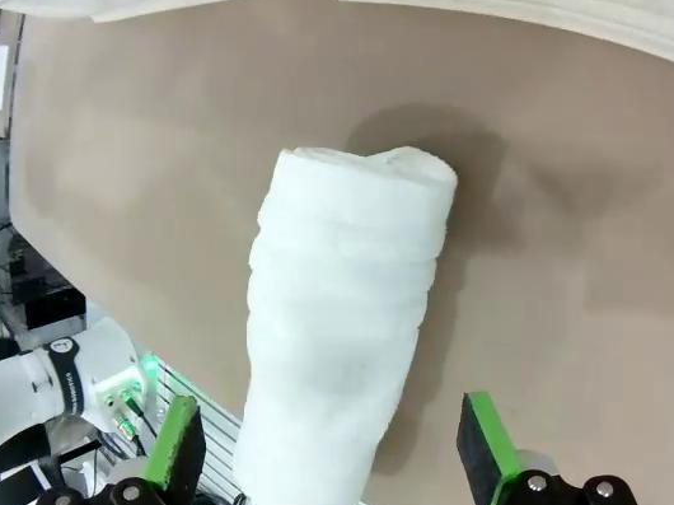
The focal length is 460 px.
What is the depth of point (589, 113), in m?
0.176
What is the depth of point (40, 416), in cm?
57.1
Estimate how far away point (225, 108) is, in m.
0.301
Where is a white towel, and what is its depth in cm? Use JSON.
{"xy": [347, 244], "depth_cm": 18.7}
